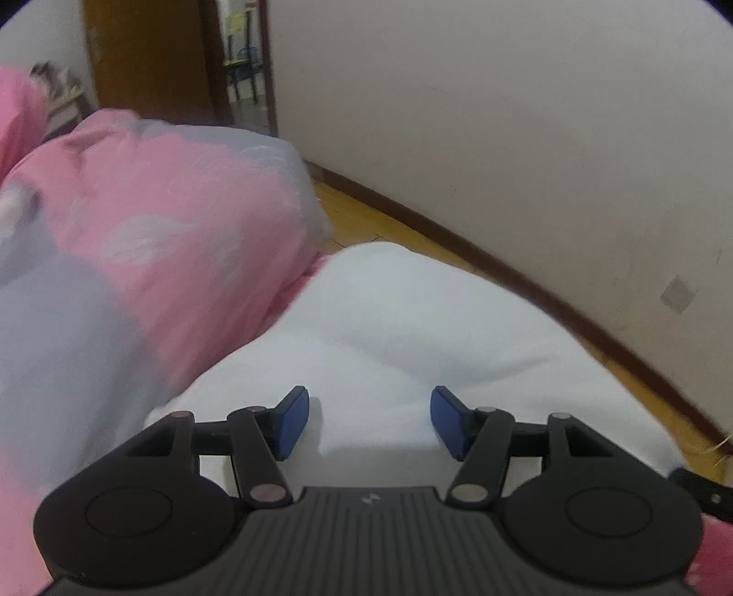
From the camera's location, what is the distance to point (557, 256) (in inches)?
32.63

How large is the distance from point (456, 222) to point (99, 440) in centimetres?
103.4

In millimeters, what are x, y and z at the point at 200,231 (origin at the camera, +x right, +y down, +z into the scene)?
(-135, -67, 246)

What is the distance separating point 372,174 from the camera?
1.143m

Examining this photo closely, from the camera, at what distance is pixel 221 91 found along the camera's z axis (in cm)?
152.7

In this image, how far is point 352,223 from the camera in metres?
1.207

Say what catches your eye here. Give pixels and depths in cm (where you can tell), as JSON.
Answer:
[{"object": "brown wooden door", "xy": [151, 60], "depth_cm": 104.5}, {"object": "white garment", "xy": [412, 330]}, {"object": "white wall", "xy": [504, 114], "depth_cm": 70.2}]

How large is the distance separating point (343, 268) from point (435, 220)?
925 mm

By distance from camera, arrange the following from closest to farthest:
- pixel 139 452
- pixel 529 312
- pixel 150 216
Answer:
pixel 139 452
pixel 529 312
pixel 150 216

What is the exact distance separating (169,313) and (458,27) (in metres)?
0.897

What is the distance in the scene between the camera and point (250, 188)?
0.293 meters

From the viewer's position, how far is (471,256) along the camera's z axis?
103.7 centimetres

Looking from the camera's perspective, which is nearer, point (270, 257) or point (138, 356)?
point (138, 356)

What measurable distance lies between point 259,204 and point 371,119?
890 millimetres

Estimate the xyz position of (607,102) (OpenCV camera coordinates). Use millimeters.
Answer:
(516, -460, 500)

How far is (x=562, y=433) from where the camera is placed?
0.254ft

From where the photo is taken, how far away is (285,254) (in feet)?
1.016

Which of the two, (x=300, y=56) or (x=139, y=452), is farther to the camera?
(x=300, y=56)
